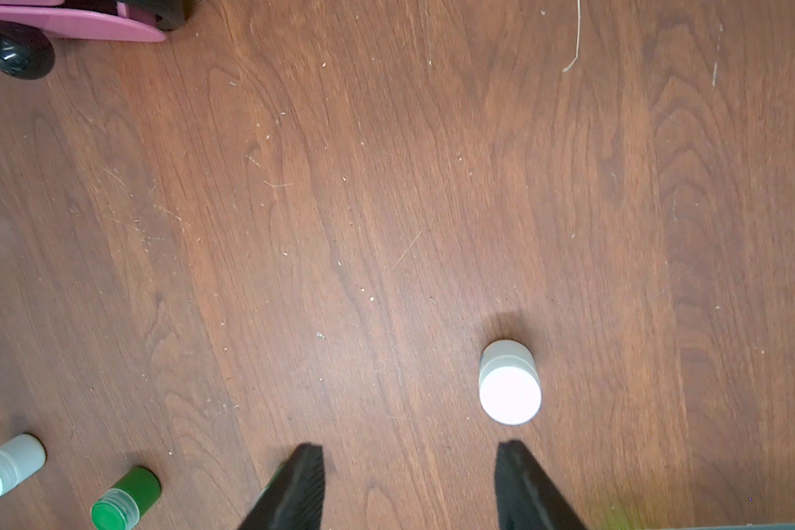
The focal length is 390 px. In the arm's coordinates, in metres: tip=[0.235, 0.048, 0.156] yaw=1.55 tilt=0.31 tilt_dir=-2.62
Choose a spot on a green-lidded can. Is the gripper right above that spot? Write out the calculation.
Green-lidded can: pixel (131, 498)
Going straight down, the gripper lands at: (458, 288)
Gap right in the image ≈ -0.247 m
Gap up in the image ≈ -0.170 m
Image right, in the arm's axes = (cos(yaw), sin(yaw)) = (cos(1.55), sin(1.55)) = (0.021, 1.000)
Image up, in the arm's axes = (-sin(yaw), cos(yaw)) = (-1.000, 0.021)
Move = gap right × image right + gap up × image up = -0.247 × (0.021, 1.000) + (-0.170) × (-1.000, 0.021) = (0.165, -0.251) m
Target = tip + move = (0.235, 0.048) + (0.165, -0.251) = (0.400, -0.203) m
Length of the move = √(0.165² + (-0.251)²) = 0.300 m
Lined up (within 0.02 m)? 0.300 ≥ 0.02, so no
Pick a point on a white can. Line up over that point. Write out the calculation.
White can: pixel (9, 464)
Going straight down, the gripper lands at: (458, 288)
Gap right in the image ≈ -0.362 m
Gap up in the image ≈ -0.161 m
Image right, in the arm's axes = (cos(yaw), sin(yaw)) = (cos(1.55), sin(1.55)) = (0.021, 1.000)
Image up, in the arm's axes = (-sin(yaw), cos(yaw)) = (-1.000, 0.021)
Move = gap right × image right + gap up × image up = -0.362 × (0.021, 1.000) + (-0.161) × (-1.000, 0.021) = (0.153, -0.365) m
Target = tip + move = (0.235, 0.048) + (0.153, -0.365) = (0.388, -0.317) m
Length of the move = √(0.153² + (-0.365)²) = 0.396 m
Lined up before moving (within 0.02 m)? 0.396 ≥ 0.02, so no
